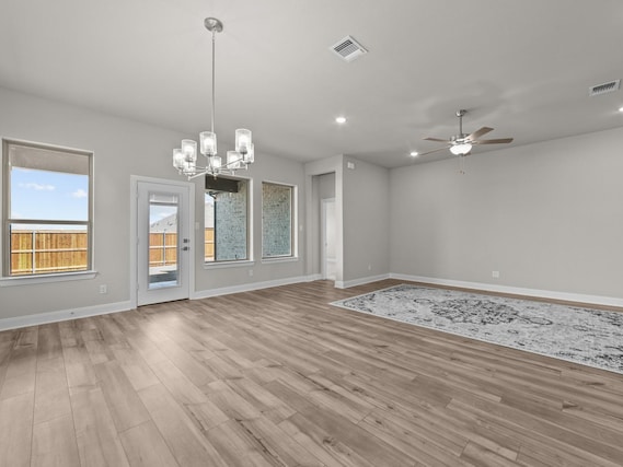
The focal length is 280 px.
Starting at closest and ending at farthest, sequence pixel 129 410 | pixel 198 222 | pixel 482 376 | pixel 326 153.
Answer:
pixel 129 410
pixel 482 376
pixel 198 222
pixel 326 153

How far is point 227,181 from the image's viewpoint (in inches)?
238

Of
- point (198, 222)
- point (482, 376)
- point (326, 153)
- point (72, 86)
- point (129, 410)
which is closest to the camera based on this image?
point (129, 410)

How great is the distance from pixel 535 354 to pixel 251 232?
5.16 metres

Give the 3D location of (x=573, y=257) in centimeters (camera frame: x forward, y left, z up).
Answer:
(495, -480, -44)

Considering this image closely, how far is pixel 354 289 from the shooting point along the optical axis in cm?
614

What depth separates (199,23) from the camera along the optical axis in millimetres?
2496

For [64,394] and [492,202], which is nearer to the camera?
[64,394]

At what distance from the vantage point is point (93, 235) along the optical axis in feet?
14.1

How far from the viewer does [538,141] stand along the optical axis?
529 cm

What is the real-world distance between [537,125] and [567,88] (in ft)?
4.19

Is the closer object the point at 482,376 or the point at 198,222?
the point at 482,376

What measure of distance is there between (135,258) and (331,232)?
18.6 ft

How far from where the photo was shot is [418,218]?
7.09m

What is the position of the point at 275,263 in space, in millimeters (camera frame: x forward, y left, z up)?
(6608, 828, -692)

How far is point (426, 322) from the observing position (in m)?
3.80

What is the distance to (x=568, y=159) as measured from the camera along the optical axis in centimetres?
500

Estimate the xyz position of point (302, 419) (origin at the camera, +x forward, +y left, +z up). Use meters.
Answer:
(1.84, 0.05, -1.21)

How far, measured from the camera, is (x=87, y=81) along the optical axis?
3.48 metres

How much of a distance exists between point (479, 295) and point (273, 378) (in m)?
4.69

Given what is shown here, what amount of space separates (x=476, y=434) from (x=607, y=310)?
4.55 metres

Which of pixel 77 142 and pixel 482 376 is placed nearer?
pixel 482 376

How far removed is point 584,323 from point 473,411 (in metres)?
3.16
